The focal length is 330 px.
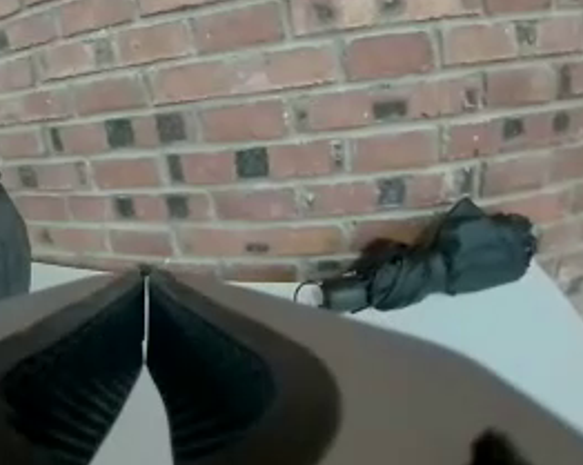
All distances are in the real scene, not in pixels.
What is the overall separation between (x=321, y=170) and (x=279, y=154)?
0.058 m

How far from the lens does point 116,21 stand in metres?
0.319

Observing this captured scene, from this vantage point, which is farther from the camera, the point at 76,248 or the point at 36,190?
the point at 76,248

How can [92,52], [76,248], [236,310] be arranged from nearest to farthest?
[236,310], [92,52], [76,248]

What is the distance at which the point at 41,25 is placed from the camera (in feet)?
1.004

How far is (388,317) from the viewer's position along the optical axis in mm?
443

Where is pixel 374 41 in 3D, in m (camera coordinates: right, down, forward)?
(0.111, -0.208, 0.367)

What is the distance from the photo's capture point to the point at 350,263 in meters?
0.525

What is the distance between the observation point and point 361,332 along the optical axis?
0.298ft

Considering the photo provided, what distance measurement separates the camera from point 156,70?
36.0 centimetres

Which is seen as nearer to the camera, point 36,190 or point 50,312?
point 50,312

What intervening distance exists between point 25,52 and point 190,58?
259 mm

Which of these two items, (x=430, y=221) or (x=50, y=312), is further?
(x=430, y=221)

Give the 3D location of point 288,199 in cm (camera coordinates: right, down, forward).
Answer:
(-0.4, -4.3, 46.6)

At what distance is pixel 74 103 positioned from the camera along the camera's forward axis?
373 millimetres

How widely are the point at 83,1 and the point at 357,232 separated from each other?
0.488m

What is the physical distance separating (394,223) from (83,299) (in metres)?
0.456

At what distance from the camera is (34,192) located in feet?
1.469

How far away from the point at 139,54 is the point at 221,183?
0.205m

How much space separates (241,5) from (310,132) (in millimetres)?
176

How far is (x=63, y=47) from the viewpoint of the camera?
0.327 m

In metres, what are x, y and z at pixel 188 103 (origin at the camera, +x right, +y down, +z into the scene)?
(-0.123, -0.158, 0.388)

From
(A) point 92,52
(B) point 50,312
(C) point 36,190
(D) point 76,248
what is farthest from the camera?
(D) point 76,248
